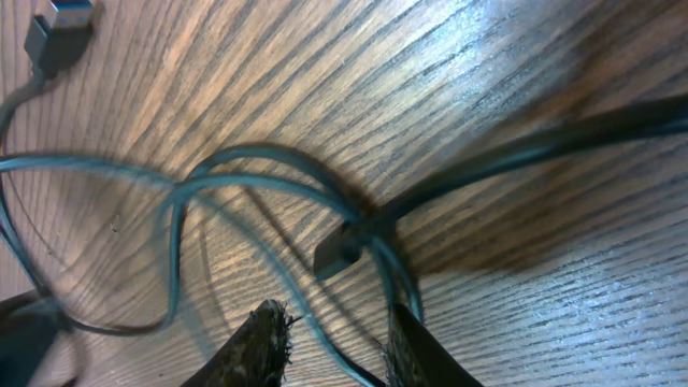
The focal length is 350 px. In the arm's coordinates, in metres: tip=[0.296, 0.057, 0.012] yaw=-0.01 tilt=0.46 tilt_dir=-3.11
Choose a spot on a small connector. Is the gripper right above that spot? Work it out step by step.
Small connector: pixel (60, 28)
Where the gripper would land: (371, 273)
Gap right in the picture ≈ -0.122 m
Gap up in the picture ≈ 0.071 m
Picture right, in the arm's axes = (cos(yaw), sin(yaw)) = (cos(-0.01), sin(-0.01)) = (1.000, -0.010)
Picture up, in the arm's axes = (-sin(yaw), cos(yaw)) = (0.010, 1.000)
Move = gap right × picture right + gap up × picture up = -0.122 × (1.000, -0.010) + 0.071 × (0.010, 1.000) = (-0.121, 0.072) m
New position = tip + move = (0.296, 0.057) + (-0.121, 0.072) = (0.175, 0.129) m
Distance to move = √((-0.121)² + 0.072²) = 0.141 m
Lined up (within 0.02 m)? 0.141 ≥ 0.02, so no
